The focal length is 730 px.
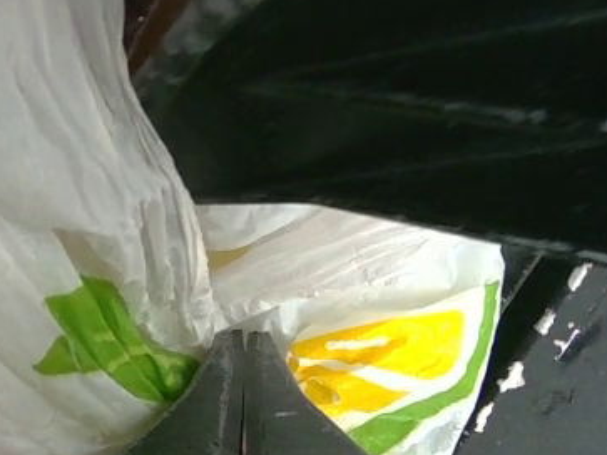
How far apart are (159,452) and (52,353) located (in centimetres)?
7.2

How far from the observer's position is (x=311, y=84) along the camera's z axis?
0.232 feet

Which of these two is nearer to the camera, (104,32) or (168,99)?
(168,99)

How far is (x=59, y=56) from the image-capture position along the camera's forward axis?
0.482 ft

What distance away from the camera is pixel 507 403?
0.593ft

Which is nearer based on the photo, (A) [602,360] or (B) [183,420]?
(B) [183,420]

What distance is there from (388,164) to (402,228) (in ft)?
0.22

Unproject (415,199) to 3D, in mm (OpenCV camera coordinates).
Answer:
(13, -3, 84)

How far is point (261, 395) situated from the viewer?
10.6 centimetres

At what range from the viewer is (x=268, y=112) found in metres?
0.08

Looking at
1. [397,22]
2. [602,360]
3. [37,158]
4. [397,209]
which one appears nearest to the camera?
[397,22]

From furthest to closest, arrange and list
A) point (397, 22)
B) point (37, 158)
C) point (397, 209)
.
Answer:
point (37, 158) > point (397, 209) > point (397, 22)

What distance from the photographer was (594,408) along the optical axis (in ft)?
0.62

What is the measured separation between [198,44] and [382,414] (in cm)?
10.9

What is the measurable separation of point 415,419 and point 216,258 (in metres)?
0.06

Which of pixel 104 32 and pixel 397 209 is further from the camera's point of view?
pixel 104 32

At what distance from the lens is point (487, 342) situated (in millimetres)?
160

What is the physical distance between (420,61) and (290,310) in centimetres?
9.1

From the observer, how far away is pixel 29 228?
14.6cm

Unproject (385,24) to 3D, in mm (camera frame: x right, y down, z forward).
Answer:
(7, -17, 63)

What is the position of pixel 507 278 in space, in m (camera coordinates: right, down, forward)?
(0.051, 0.013, 0.185)

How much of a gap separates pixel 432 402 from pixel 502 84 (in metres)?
0.11

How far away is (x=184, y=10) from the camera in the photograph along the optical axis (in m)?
0.06
